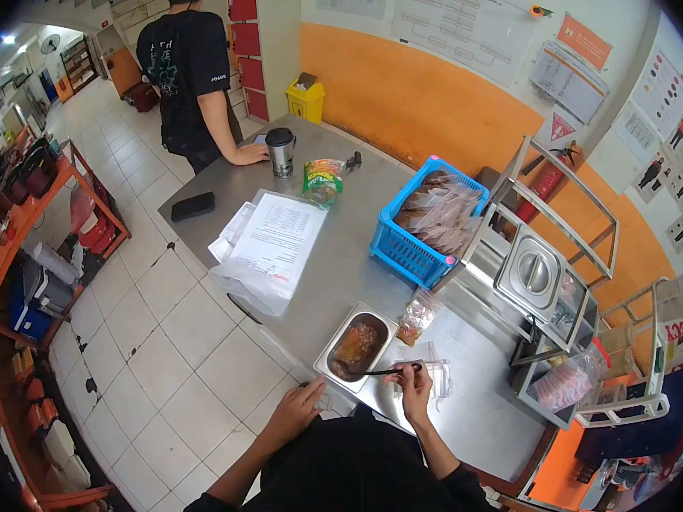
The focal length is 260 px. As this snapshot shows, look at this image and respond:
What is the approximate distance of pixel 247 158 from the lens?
33.14 inches

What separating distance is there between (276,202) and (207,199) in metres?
0.25

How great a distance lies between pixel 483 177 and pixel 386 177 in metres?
0.86

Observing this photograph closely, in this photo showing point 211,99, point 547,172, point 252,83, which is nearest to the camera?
point 211,99

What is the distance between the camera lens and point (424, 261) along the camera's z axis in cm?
71.9

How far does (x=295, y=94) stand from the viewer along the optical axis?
6.259 ft

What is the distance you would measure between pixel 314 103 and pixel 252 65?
676 mm

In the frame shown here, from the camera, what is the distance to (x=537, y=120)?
1024 millimetres

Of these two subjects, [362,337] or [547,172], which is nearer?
[362,337]

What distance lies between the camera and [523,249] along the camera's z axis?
46.8 centimetres

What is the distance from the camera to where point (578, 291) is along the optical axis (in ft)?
2.13

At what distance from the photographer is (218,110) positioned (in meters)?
0.68

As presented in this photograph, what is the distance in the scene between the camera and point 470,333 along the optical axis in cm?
64.8

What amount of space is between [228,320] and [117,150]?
8.278ft

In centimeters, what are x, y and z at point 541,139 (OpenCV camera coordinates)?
(115.4, -67.0, 107.0)

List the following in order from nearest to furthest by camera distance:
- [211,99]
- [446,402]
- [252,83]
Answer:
[446,402] → [211,99] → [252,83]

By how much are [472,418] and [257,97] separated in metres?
2.67

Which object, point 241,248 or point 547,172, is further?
point 547,172

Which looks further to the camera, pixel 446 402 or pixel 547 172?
pixel 547 172

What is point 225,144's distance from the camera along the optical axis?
764mm

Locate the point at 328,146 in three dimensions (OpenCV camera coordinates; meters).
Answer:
(-0.049, -0.419, 0.940)

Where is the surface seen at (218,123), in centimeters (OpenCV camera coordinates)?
(-39.8, -43.0, 70.5)

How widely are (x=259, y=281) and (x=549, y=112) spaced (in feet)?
5.35
